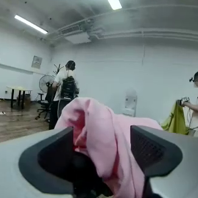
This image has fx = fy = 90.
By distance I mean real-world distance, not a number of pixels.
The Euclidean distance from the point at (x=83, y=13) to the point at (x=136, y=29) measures 1.72 m.
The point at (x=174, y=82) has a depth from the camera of 1.94 m.
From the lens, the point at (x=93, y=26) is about 2.40 m away.
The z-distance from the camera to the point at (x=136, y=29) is 1.72 m.
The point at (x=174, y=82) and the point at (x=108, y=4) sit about 2.83 m from each other.
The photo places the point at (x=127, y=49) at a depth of 2.50 m.
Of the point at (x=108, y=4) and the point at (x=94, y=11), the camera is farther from the point at (x=94, y=11).
